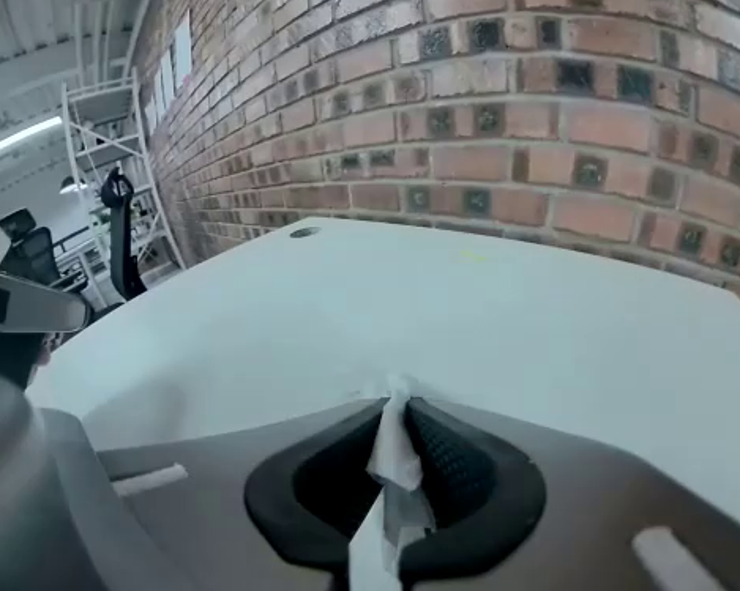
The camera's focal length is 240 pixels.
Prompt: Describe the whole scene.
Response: A gripper with black, padded fingers holds a crumpled white piece of material over a pale table. A brick wall with some dark bricks runs behind the table. On the left, office chairs and a white metal shelf or scaffold stand in the background under a bright ceiling light.

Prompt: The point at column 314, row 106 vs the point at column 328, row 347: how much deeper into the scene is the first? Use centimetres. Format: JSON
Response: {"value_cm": 21.4}

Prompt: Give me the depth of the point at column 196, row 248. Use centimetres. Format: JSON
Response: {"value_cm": 140.5}

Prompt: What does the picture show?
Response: A gripper holding a piece of white material above a pale table beside a brick wall.

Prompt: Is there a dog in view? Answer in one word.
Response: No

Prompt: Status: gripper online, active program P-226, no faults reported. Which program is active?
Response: Program P-226

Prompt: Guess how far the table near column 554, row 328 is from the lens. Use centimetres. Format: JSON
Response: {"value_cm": 15.6}

